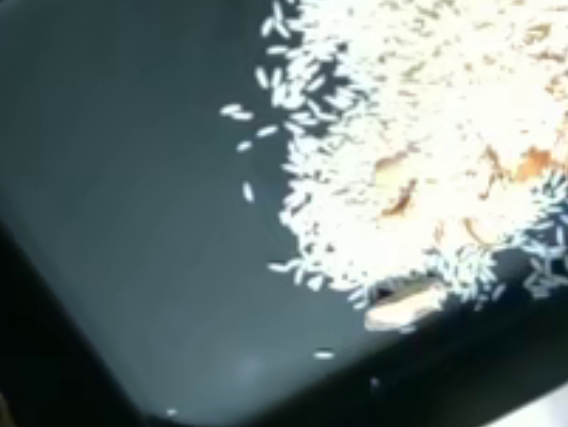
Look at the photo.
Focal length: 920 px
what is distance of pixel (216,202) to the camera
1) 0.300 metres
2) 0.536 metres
1

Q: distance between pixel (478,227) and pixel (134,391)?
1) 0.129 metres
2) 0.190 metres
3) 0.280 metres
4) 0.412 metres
1

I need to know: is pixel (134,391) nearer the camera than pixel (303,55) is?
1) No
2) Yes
1

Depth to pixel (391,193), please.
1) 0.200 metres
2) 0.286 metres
2

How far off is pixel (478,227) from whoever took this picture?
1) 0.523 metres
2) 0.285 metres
2

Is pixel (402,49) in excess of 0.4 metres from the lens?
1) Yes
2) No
2

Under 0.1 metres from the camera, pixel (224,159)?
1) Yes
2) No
2

